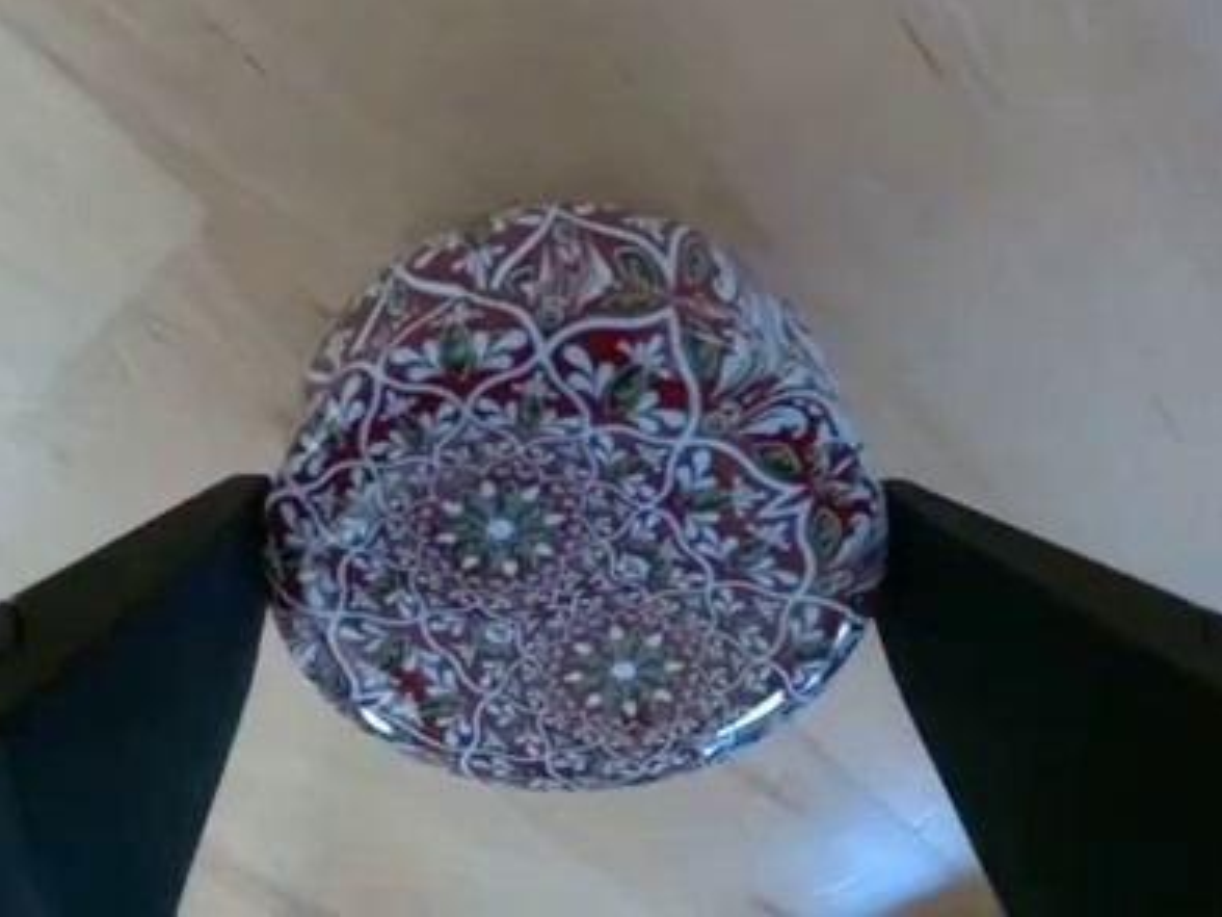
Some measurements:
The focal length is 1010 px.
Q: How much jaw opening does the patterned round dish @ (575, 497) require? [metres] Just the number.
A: 0.057
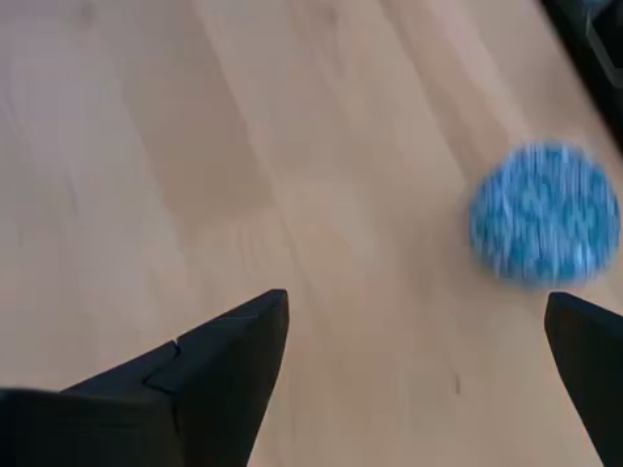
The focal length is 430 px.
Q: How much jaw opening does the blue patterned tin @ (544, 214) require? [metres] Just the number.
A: 0.063
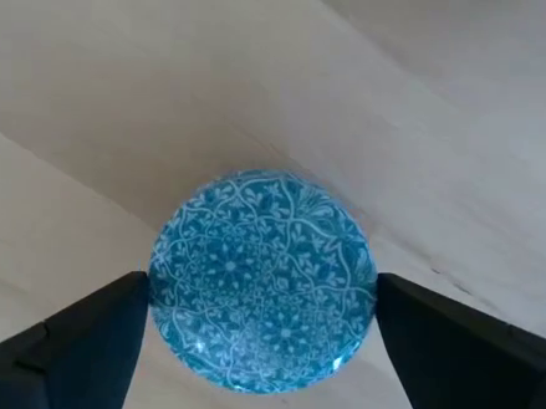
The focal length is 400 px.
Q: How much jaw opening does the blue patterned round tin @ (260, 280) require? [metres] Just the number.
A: 0.060
